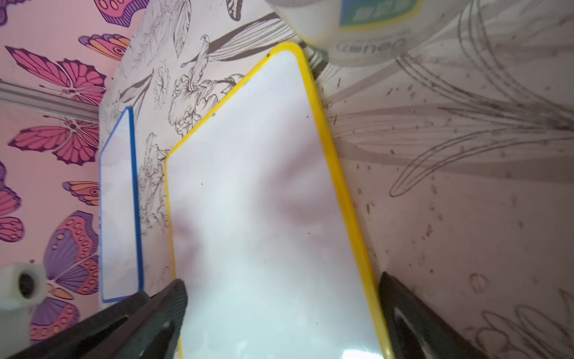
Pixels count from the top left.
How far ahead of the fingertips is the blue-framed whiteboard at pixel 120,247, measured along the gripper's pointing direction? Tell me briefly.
About 19.6 cm, forward only.
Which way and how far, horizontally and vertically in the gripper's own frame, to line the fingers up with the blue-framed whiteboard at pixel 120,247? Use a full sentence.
It's 28.1 cm to the left and 17.1 cm down in the gripper's frame.
